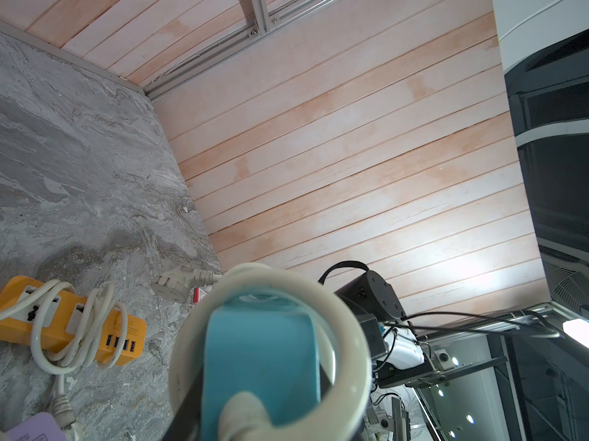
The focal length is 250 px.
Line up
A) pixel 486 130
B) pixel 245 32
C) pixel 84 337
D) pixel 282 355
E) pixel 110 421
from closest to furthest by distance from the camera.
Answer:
pixel 282 355, pixel 84 337, pixel 110 421, pixel 245 32, pixel 486 130

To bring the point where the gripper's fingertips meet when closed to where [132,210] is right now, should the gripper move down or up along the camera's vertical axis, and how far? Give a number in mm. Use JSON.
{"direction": "up", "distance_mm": 70}

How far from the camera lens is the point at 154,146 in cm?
60.0

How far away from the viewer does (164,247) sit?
508 mm

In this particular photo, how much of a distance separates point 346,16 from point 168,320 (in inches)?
32.10

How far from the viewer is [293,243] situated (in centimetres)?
82.6

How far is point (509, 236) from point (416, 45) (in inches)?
23.16

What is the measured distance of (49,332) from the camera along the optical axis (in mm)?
220

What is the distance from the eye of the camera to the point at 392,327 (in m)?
0.293

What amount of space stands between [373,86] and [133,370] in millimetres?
820

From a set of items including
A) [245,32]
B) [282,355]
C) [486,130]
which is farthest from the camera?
[486,130]

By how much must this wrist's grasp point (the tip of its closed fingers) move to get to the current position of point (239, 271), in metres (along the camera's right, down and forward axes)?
(-0.010, -0.034, 0.000)

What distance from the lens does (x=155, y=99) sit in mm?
701

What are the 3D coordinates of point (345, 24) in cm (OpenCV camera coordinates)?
(12.8, -48.6, 68.9)

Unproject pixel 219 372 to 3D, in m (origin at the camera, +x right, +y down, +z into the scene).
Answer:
(-0.022, 0.042, 0.069)

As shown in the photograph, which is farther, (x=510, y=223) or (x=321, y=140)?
(x=510, y=223)

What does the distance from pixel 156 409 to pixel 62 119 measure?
1.505 ft

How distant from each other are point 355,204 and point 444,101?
0.347 meters

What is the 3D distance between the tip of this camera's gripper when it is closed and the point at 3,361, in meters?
0.305

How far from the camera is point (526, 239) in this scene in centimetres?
82.5

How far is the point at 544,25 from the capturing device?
67.33 inches

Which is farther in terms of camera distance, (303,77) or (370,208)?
(370,208)

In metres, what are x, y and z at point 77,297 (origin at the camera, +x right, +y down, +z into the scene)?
(-0.252, 0.083, 0.256)

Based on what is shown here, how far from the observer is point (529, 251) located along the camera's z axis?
0.830 meters

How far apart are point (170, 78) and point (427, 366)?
0.874 m

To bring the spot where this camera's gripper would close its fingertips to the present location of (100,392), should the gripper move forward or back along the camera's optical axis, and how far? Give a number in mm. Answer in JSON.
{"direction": "forward", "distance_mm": 192}

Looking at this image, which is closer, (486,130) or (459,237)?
(486,130)
